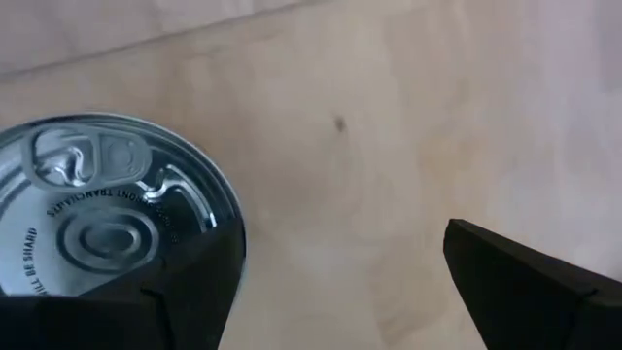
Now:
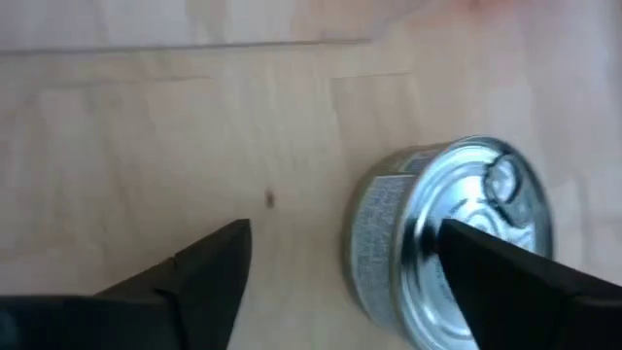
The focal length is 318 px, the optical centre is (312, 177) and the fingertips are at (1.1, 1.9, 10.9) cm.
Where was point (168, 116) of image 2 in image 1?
[260, 69]
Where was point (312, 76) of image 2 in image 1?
[367, 16]
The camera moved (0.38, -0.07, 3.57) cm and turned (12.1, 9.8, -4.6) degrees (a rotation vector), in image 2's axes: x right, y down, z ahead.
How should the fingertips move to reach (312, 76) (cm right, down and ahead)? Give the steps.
Same point in image 1: (367, 16)
Lens distortion: small
Without the rotation = (367, 16) rotated by (-12.1, -9.8, 4.6) degrees = (319, 97)
Shift in y = 97 − 76 = 21 px
Pixels from centre = 97 − 177 = -80 px
Depth = (focal length × move down − pixels from centre × move ahead) ÷ shift = (318 × (-0.07) − (-80) × 3.57) ÷ 21 = (-22.26 − (-285.6)) ÷ 21 = 263.34 ÷ 21 = 12.5 cm
Right of the camera = (x − centre x) × depth ÷ focal length = (312 − 312) × 12.5 ÷ 318 = 0.0 cm
Down from the camera = (y − centre y) × depth ÷ focal length = (76 − 177) × 12.5 ÷ 318 = -4.0 cm
Offset = (right, down, depth) − fingertips = (0.0, -4.0, 12.5) − (1.1, 1.9, 10.9) = (-1.1, -5.9, 1.6) cm
Between the fingers? no
